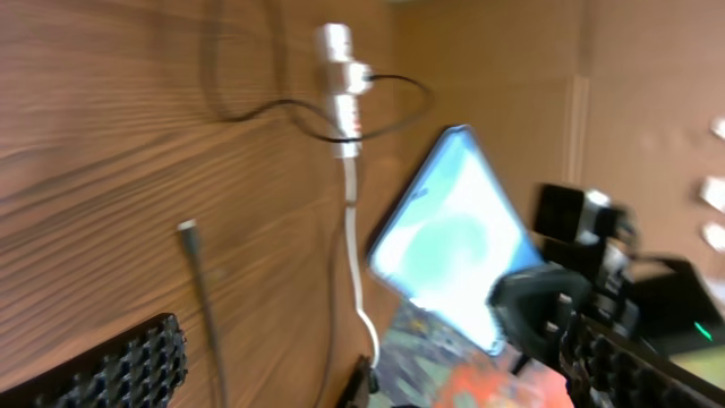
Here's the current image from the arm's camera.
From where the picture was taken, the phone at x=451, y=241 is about 7.3 in away.
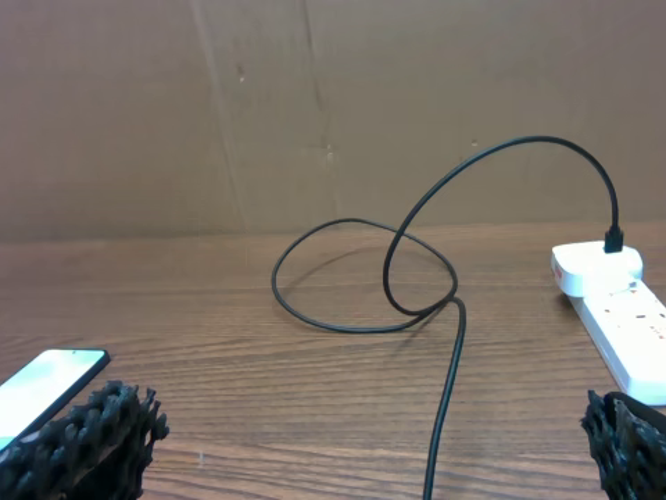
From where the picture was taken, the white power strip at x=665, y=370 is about 12.1 in away.
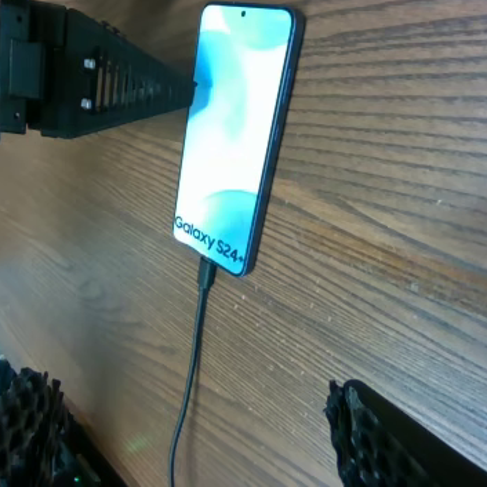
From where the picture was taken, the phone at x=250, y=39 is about 9.8 in away.
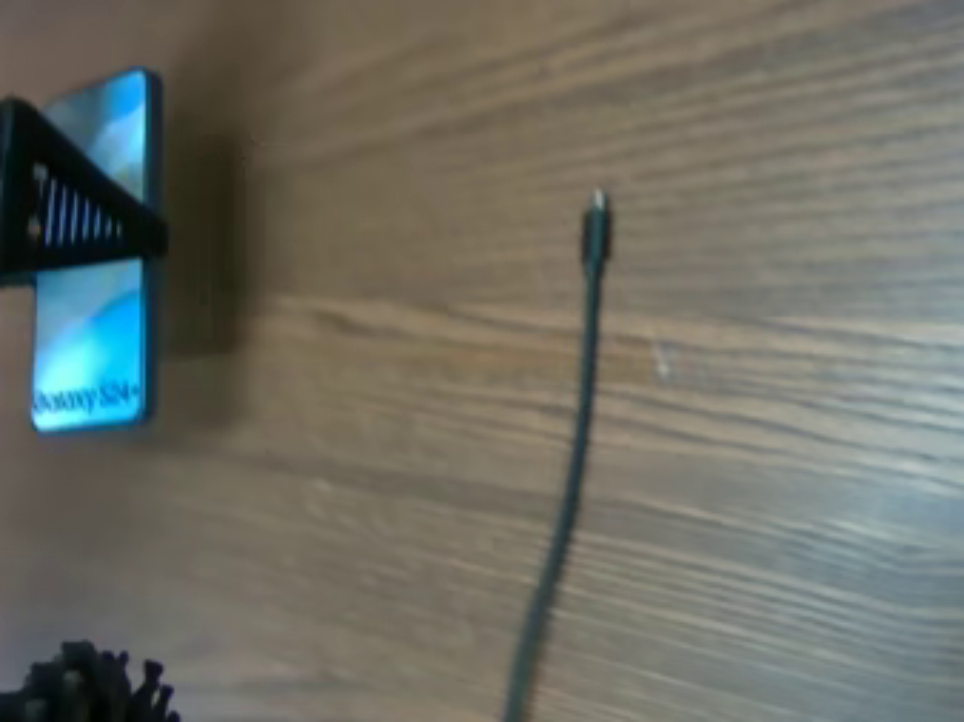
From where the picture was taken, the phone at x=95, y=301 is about 15.7 in away.
